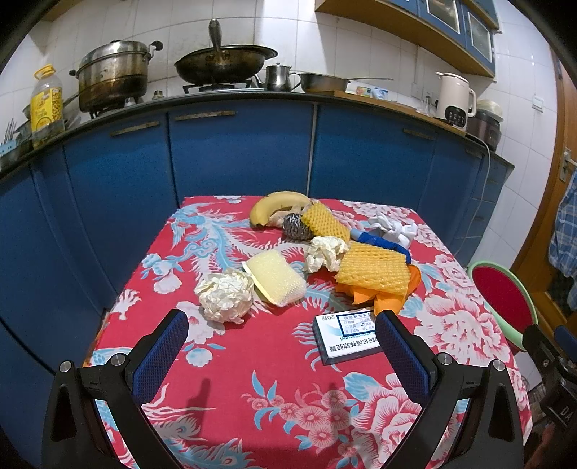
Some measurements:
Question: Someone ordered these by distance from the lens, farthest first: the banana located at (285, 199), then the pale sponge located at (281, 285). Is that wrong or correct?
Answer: correct

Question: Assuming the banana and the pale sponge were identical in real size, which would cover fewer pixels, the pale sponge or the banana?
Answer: the banana

